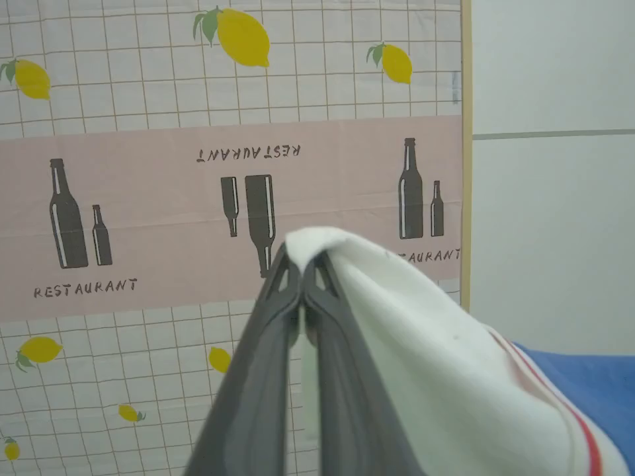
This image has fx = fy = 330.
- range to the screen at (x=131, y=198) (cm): 50.9
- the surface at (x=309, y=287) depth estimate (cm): 8.9
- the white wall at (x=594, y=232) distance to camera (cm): 93.0
